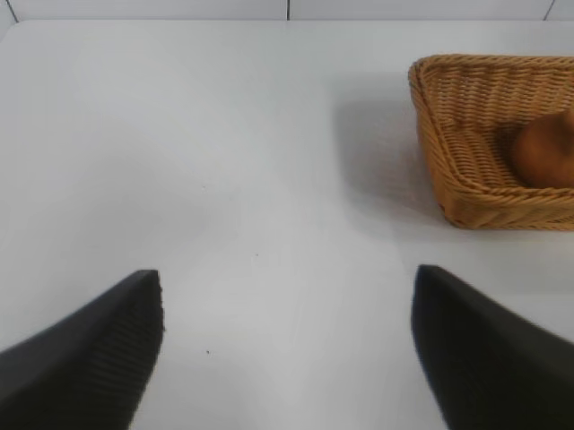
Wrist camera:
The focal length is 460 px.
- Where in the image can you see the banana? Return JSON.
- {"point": null}
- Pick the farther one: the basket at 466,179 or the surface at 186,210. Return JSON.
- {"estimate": "surface at 186,210"}
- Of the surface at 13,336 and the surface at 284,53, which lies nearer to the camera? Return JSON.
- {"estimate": "surface at 13,336"}
